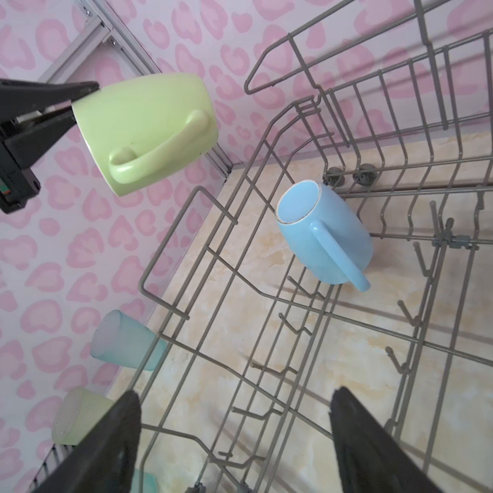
<question>The gripper should point straight at the pale-yellow mug at pixel [148, 125]. How far must it move in each in-plane direction? Use cm. Answer in a sentence.</question>
<answer>To face the pale-yellow mug at pixel [148, 125] head-on, the hand should translate 6.2 cm left and 7.1 cm up.</answer>
<question>Lateral shift needed to align the end effector with the light-blue mug at pixel [326, 235]? Use cm. Answer in a sentence.</question>
<answer>With respect to the gripper tips, the lateral displacement of the light-blue mug at pixel [326, 235] is 9.5 cm right.</answer>
<question>The pale-yellow mug at pixel [148, 125] is how far from the camera? Use cm. Answer in a sentence.</question>
<answer>Measured from the camera, the pale-yellow mug at pixel [148, 125] is 21.1 cm away.</answer>
<question>Give the along-axis distance from the fingertip plane to the light-blue mug at pixel [326, 235]. Use cm. Answer in a sentence.</question>
<answer>Along the tool axis, the light-blue mug at pixel [326, 235] sits beyond the tool tip by 18.5 cm.</answer>
